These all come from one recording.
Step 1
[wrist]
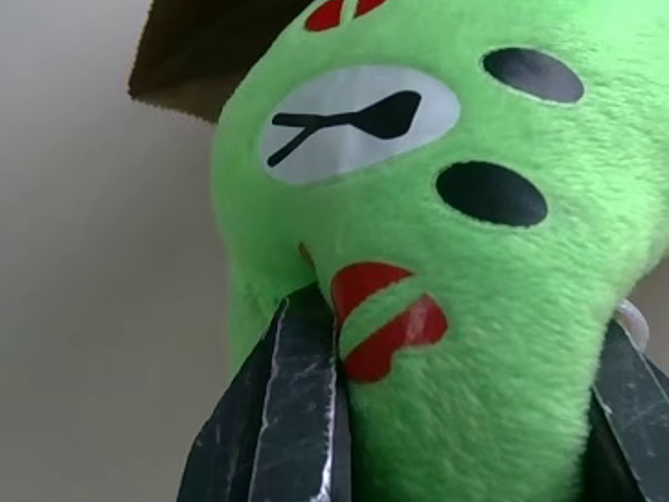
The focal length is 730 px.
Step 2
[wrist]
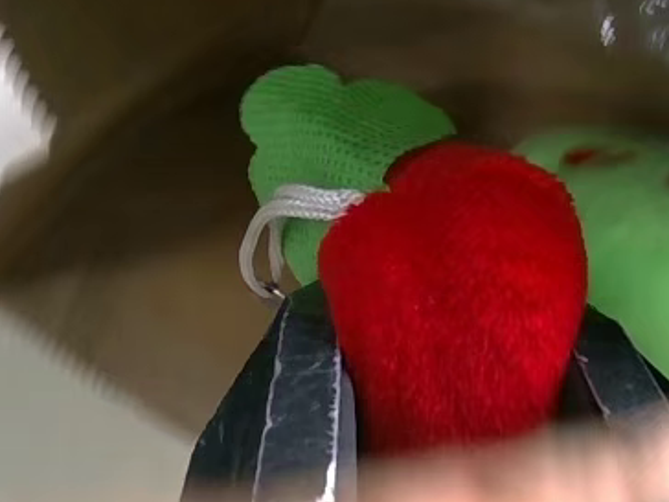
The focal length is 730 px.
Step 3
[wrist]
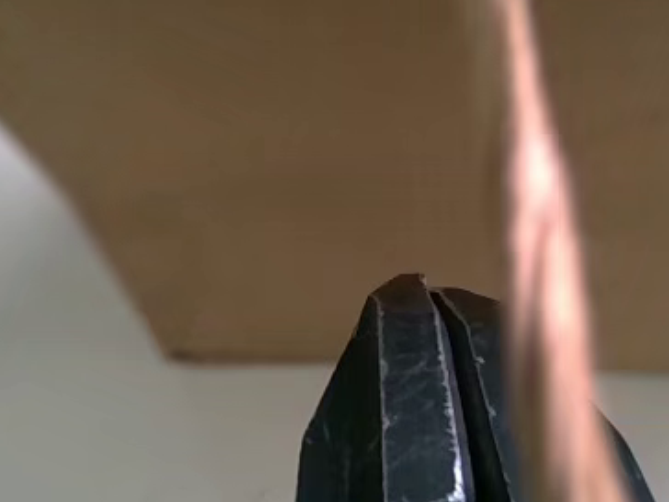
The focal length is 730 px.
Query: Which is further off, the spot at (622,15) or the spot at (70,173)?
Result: Probably the spot at (70,173).
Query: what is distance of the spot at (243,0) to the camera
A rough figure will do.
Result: Maybe 8 cm.
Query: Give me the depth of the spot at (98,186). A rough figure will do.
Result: It's about 12 cm away.
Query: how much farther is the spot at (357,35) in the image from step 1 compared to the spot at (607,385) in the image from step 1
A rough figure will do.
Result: The spot at (357,35) in the image from step 1 sits 3 cm further back.
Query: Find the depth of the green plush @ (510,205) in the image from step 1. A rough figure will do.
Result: 7 cm, roughly.
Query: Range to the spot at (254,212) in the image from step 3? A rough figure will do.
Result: That's 12 cm.
